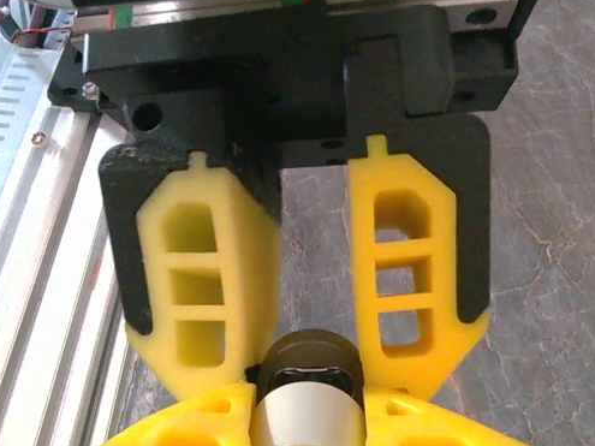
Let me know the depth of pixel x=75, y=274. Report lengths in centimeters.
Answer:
29.1
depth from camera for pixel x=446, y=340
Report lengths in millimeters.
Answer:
92
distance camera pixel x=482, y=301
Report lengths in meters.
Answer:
0.090
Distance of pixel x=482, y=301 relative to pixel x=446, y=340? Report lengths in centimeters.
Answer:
1.1
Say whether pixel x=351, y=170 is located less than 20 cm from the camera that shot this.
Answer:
Yep
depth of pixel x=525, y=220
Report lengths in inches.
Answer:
11.8
